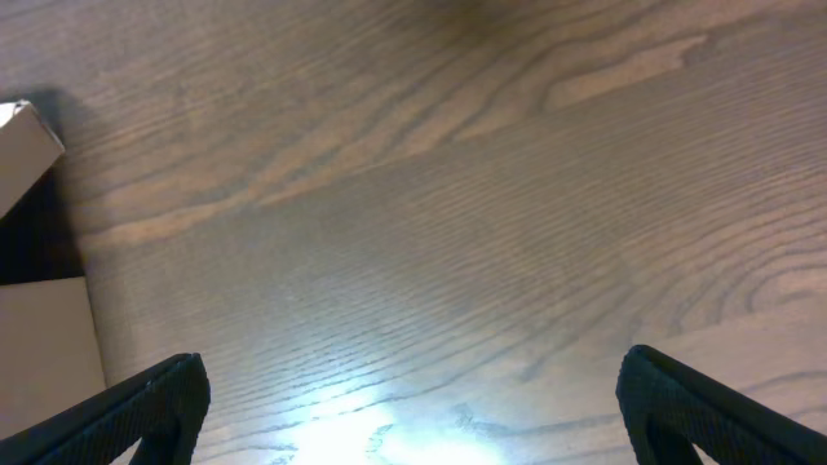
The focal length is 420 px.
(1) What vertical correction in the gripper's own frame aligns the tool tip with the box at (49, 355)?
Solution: Shift 0.118 m down.
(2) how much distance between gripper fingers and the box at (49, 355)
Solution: I'd put it at 0.302 m.
